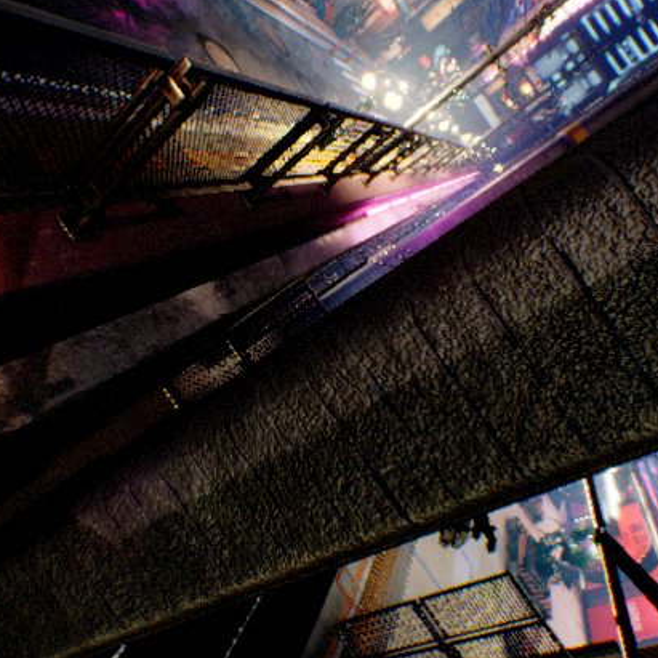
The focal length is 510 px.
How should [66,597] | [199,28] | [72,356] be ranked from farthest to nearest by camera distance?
[199,28] → [66,597] → [72,356]

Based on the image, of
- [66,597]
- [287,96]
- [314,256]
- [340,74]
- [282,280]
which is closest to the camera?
[287,96]

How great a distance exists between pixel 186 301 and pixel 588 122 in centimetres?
1352

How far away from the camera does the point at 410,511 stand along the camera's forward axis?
336 centimetres

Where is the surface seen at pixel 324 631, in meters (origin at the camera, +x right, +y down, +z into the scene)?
(-0.19, 7.64, 13.00)

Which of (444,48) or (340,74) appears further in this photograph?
(444,48)

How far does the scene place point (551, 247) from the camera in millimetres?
2663

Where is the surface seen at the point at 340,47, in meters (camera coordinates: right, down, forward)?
(0.43, -14.17, 25.87)

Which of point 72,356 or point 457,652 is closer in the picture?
point 72,356

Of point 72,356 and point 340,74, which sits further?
point 340,74

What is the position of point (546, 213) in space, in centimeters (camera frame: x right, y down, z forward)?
(108, -58, 269)

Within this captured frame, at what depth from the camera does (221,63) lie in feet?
36.3

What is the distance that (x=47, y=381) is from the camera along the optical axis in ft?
11.0

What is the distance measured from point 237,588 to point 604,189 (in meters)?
3.75

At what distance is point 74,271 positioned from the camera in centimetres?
301

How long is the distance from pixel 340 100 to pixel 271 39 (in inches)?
166

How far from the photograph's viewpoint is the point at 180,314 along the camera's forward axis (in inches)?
190

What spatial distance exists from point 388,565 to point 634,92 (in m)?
15.1

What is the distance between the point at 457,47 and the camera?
44.1 meters

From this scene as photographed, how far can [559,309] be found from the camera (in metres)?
2.74

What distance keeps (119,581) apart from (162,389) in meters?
8.60

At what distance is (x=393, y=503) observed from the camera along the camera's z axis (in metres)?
3.38

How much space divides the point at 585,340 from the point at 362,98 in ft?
78.5
